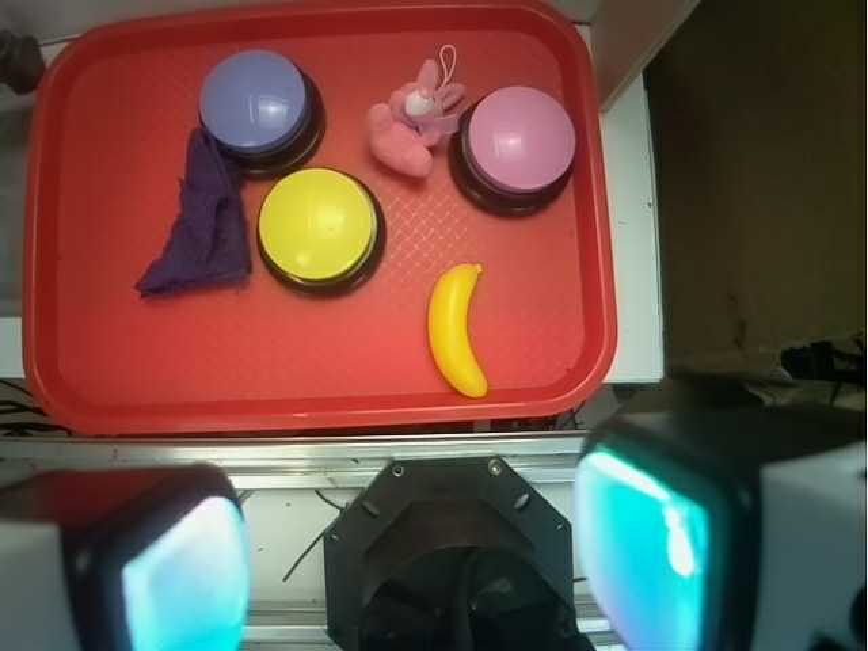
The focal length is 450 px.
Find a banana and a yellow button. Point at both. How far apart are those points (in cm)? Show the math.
Banana: pixel (455, 328), depth ≈ 28.8 cm
Yellow button: pixel (319, 227), depth ≈ 27.6 cm
Offset in the image plane ≈ 10.6 cm
Depth offset = 28.8 - 27.6 = 1.2 cm
Total distance = √(offset in the image plane² + depth offset²) = √(10.6² + 1.2²) = 10.7 cm
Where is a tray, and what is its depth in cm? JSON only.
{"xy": [83, 379], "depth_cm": 30.0}
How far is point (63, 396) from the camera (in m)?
0.290
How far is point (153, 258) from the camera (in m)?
0.309
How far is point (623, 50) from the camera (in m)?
0.284
